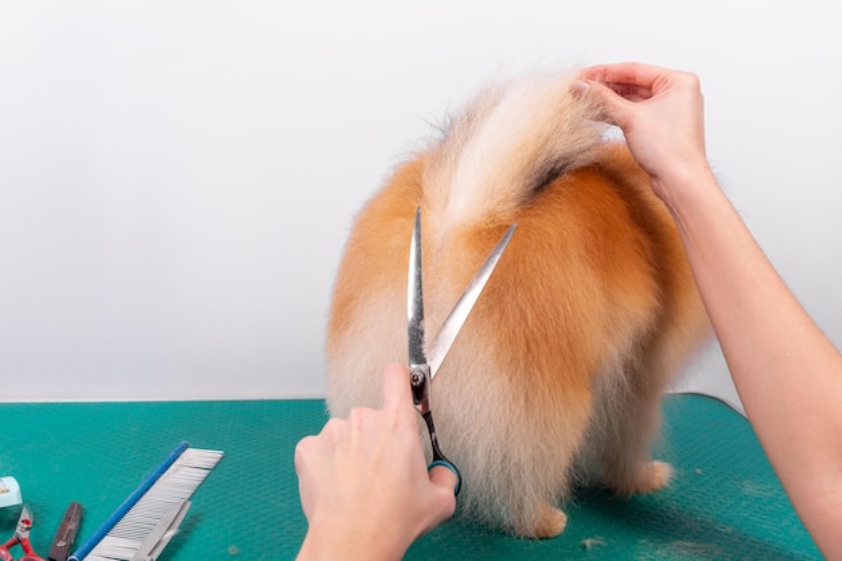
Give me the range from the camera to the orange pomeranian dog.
Approx. 32 inches.

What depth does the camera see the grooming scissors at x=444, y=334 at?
Approx. 29 inches.

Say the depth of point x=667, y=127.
Approx. 33 inches.

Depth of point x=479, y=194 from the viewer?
Approx. 33 inches.

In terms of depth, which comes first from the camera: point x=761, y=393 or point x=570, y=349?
Point x=761, y=393.

